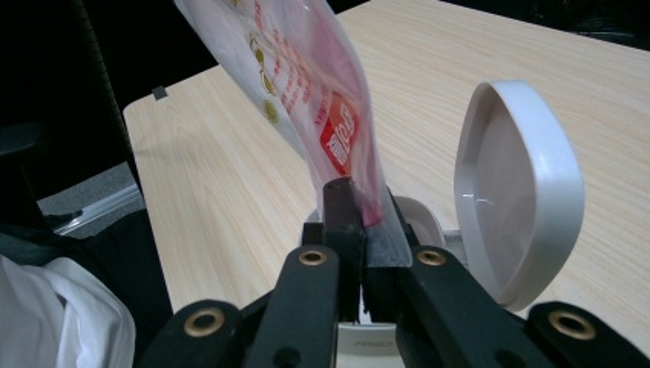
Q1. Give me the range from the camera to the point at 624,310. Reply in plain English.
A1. Roughly 219 millimetres from the viewpoint.

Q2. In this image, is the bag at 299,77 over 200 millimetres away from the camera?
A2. nope

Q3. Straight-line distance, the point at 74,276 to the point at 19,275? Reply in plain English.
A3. I'd say 47 millimetres.

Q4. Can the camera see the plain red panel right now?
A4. nope

